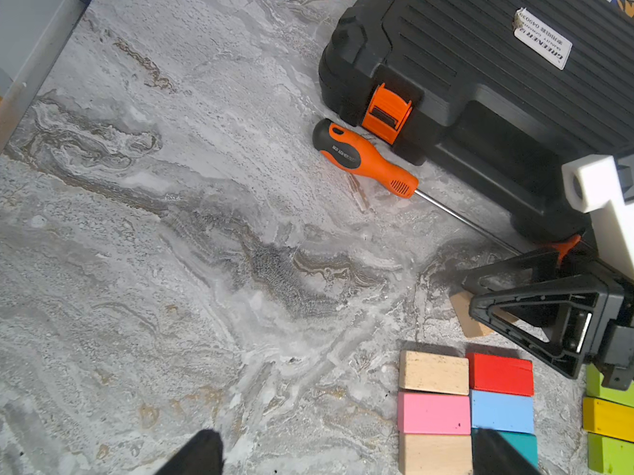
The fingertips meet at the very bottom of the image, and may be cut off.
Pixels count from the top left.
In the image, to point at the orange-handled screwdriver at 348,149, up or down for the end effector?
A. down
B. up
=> B. up
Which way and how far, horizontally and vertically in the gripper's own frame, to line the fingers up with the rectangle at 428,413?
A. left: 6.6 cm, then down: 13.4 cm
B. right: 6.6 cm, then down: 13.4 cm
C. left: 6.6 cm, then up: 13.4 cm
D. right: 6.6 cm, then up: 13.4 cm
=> B. right: 6.6 cm, then down: 13.4 cm
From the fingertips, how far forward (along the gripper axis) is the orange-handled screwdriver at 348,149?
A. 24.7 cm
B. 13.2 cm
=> A. 24.7 cm
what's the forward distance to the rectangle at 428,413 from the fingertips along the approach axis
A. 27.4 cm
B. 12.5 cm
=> B. 12.5 cm
